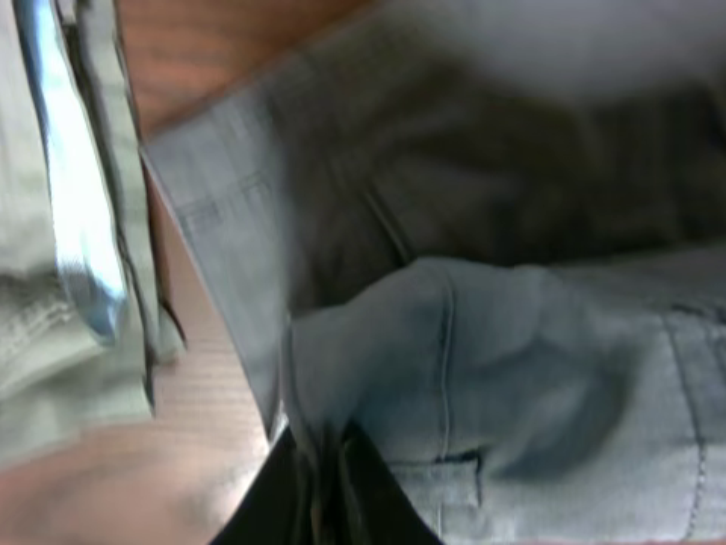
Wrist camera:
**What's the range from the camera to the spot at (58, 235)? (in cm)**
21.6

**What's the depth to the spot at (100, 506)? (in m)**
0.253

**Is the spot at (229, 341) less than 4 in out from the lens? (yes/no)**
No

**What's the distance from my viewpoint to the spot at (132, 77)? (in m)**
0.232

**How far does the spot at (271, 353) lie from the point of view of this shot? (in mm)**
254

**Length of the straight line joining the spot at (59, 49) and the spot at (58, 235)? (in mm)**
81

